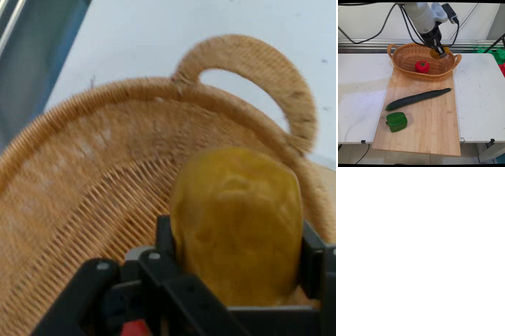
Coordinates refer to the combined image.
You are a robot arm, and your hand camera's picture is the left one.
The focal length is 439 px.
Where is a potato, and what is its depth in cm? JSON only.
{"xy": [236, 222], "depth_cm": 14.8}
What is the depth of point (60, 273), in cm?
37.7
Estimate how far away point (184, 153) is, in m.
0.368
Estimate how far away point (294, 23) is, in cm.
41.5
